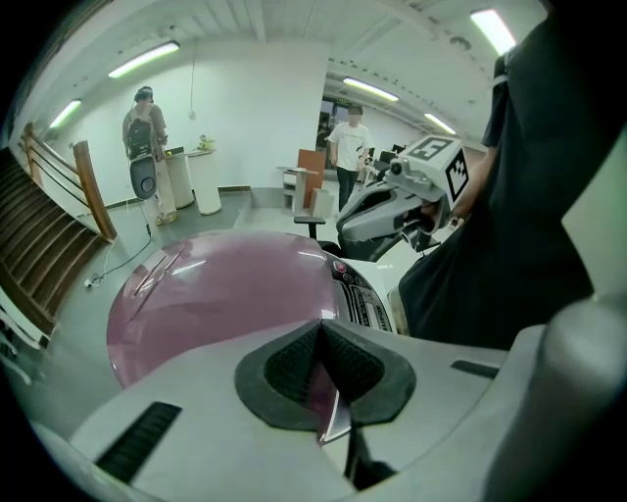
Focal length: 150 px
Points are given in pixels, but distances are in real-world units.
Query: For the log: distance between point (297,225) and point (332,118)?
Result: Approximately 412.1 cm.
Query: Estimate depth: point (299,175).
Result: Approximately 202.3 cm.
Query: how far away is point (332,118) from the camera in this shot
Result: Approximately 370.3 cm.
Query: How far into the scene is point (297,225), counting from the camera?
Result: Approximately 217.1 cm.
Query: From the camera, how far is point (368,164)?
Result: Approximately 384.9 cm.
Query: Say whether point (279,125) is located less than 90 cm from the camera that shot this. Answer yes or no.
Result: No.
